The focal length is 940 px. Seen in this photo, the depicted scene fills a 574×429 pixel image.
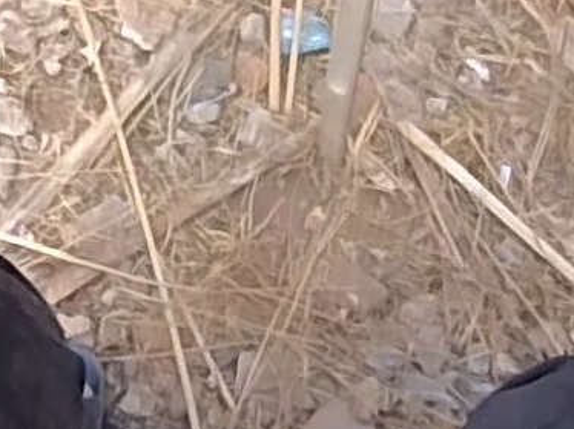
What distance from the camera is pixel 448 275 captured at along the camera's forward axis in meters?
0.93

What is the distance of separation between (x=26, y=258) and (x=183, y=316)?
162 mm

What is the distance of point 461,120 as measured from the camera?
1.00m

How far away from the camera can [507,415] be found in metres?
0.48

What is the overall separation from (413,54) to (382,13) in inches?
2.31

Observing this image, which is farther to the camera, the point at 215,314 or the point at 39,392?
the point at 215,314

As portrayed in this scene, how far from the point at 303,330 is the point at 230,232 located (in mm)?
125

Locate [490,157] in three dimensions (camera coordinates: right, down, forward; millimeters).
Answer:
(208, -60, 985)

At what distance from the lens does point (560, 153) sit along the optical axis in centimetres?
99.5

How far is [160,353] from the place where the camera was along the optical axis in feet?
2.85

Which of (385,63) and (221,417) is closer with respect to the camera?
(221,417)

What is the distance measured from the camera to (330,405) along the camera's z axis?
2.854 ft

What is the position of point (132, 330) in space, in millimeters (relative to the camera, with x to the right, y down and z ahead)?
(-144, 108, 877)

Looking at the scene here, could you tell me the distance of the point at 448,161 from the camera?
975mm

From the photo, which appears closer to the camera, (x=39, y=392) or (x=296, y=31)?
(x=39, y=392)

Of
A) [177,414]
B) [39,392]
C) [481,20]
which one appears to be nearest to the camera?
[39,392]

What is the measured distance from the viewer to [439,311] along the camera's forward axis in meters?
0.92

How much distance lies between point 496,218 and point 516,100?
0.495ft

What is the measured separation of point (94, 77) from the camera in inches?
38.76

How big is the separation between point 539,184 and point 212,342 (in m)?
0.37

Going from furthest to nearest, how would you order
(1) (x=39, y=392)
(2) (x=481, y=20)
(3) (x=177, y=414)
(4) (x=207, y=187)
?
(2) (x=481, y=20)
(4) (x=207, y=187)
(3) (x=177, y=414)
(1) (x=39, y=392)

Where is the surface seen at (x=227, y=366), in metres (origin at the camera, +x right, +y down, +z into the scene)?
(-0.055, 0.141, 0.877)

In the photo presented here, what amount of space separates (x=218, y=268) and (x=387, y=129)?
0.23 metres
